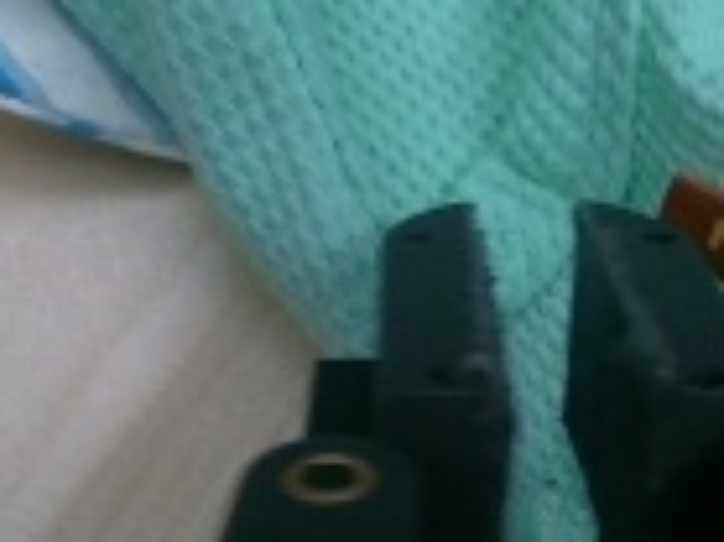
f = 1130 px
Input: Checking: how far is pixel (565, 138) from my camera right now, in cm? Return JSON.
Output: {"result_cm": 10.6}
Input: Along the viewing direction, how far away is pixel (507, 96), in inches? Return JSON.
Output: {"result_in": 4.4}
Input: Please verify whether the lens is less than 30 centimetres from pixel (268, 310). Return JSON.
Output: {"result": true}
